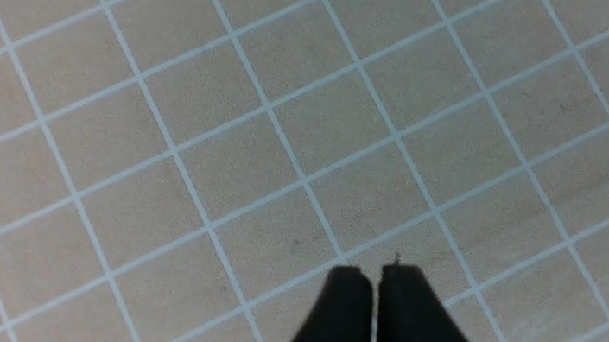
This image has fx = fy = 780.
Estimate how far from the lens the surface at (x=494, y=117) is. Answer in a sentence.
The depth is 360 millimeters.
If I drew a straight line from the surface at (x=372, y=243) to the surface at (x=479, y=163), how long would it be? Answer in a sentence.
The distance is about 62 millimeters.
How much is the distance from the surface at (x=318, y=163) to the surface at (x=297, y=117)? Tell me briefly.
Close to 24 millimeters.
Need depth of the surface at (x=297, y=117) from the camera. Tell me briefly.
Approximately 364 millimeters.
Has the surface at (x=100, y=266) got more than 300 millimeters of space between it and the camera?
Yes.
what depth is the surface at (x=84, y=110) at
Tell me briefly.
Somewhere near 369 millimeters.
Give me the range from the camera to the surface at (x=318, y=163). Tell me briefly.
Approximately 360 millimeters.
